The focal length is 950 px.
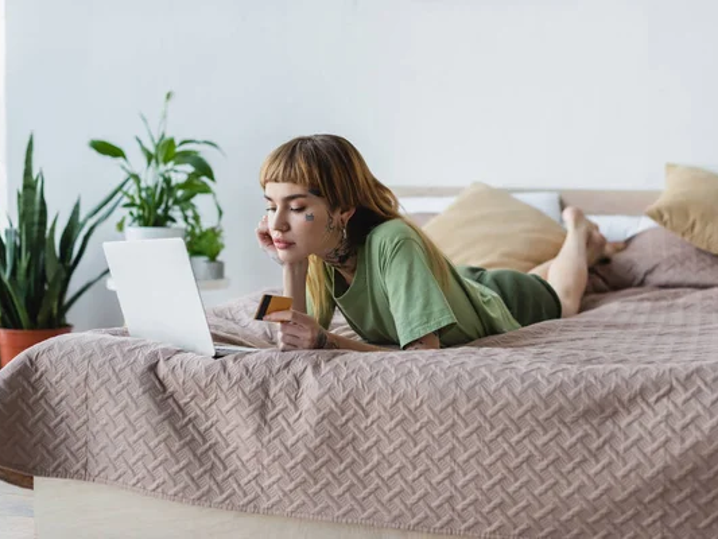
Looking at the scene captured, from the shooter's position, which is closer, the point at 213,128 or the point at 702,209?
the point at 702,209

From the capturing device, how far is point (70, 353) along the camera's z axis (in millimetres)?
1629

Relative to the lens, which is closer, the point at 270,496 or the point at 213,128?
the point at 270,496

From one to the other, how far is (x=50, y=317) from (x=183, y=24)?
51.5 inches

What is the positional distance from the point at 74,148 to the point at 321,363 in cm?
284

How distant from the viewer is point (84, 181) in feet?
13.3

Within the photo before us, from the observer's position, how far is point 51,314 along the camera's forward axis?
3.55m

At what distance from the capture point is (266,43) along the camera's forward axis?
3824 millimetres

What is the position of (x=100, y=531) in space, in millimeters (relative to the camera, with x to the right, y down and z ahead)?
(-434, 439, 1593)

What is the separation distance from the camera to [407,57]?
3673 mm

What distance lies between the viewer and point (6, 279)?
344 cm

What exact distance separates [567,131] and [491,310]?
5.27ft

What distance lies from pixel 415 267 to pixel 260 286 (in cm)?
230

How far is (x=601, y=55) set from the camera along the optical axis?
11.3ft

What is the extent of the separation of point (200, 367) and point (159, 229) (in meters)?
1.99

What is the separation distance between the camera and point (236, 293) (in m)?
3.97

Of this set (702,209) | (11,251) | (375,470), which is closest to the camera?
(375,470)

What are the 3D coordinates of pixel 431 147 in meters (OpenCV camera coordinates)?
(0.28, -0.47, 3.67)

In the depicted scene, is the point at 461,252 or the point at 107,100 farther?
the point at 107,100

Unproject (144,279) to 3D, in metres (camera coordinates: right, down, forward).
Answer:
(-0.37, 0.02, 1.63)

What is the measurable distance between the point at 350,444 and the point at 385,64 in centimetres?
248

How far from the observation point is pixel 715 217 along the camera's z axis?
2.92 meters

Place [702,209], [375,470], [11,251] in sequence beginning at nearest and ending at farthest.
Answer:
[375,470], [702,209], [11,251]
